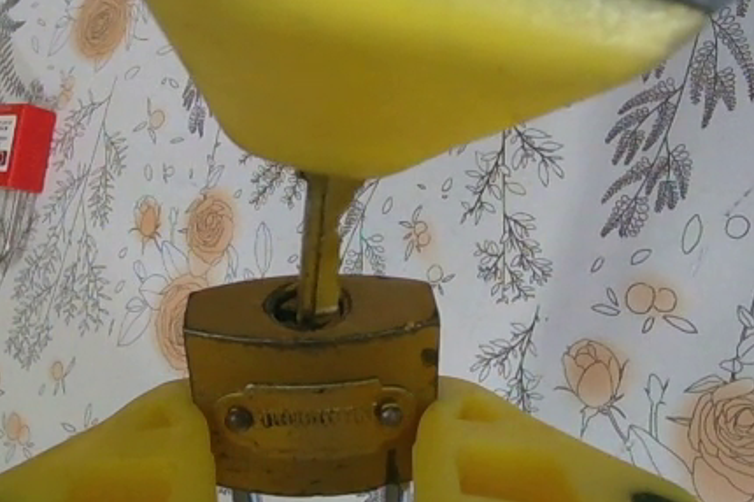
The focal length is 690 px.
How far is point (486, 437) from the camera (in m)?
0.075
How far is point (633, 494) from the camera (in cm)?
6.3
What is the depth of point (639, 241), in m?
0.200
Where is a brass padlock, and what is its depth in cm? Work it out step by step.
Location: (312, 409)
Endpoints: (191, 389), (436, 383)
Span in pixels = √((436 - 191)² + (389 - 383)²) = 245 px
Actual span ≈ 2.9 cm
Distance = focal length × actual span / span in pixels = 690 × 2.9 / 245 = 8.2 cm
